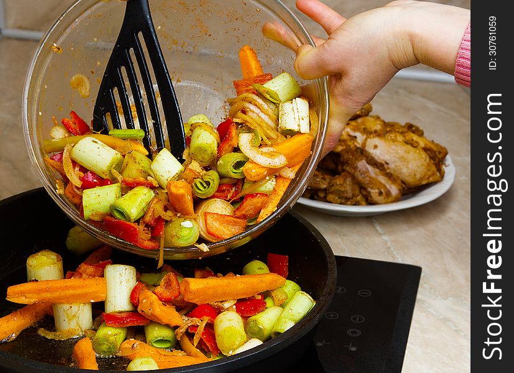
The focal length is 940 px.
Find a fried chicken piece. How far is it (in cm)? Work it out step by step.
Pixel: (396, 149)
Edge pixels: (347, 125), (444, 171)
Span in pixels = sqrt((444 - 347)**2 + (171 - 125)**2) = 107 px
True span ~ 12.2 cm
Distance = focal length * true span / span in pixels = 940 * 12.2 / 107 = 107.2 cm
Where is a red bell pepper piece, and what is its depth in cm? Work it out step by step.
Pixel: (128, 233)
Edge pixels: (104, 219), (158, 248)
Span in pixels = sqrt((158 - 104)**2 + (248 - 219)**2) = 61 px
True span ~ 5.0 cm
Distance = focal length * true span / span in pixels = 940 * 5.0 / 61 = 77.0 cm
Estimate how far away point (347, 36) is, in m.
0.84
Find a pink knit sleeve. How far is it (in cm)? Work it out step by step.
Pixel: (464, 59)
Edge pixels: (462, 84), (468, 24)
Span in pixels = sqrt((468 - 462)**2 + (84 - 24)**2) = 60 px
True span ~ 5.3 cm
Distance = focal length * true span / span in pixels = 940 * 5.3 / 60 = 83.0 cm
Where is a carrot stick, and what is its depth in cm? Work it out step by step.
Pixel: (227, 287)
Edge pixels: (180, 292), (284, 281)
Span in pixels = sqrt((284 - 180)**2 + (292 - 281)**2) = 105 px
True span ~ 8.9 cm
Distance = focal length * true span / span in pixels = 940 * 8.9 / 105 = 79.7 cm
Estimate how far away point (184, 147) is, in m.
0.83
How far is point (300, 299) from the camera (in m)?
0.81
